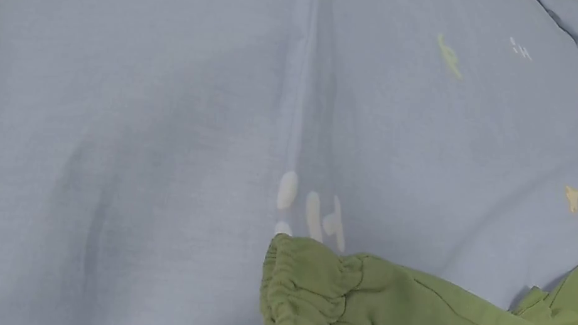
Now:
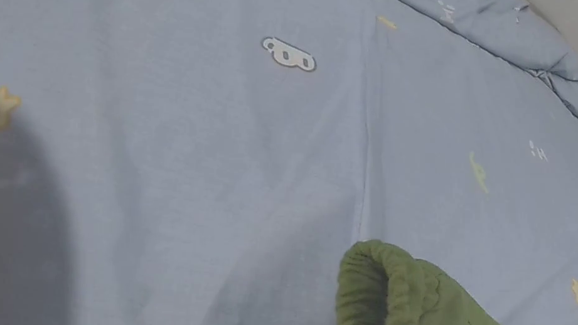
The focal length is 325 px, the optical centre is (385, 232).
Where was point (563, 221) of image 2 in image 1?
[552, 123]
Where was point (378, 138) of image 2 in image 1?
[319, 6]
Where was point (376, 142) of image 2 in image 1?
[315, 9]
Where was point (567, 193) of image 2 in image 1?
[555, 96]
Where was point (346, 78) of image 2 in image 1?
out of view
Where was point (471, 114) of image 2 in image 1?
out of view
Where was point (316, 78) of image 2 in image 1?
out of view
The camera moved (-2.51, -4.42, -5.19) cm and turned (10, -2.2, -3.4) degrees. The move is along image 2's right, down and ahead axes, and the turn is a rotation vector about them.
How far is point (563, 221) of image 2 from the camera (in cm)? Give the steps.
Same point in image 1: (552, 123)
Lens distortion: too large to triangulate
Estimated depth ≈ 43.9 cm
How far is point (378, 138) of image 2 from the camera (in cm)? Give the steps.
Same point in image 1: (319, 6)
Lens distortion: too large to triangulate
Estimated depth ≈ 28.3 cm
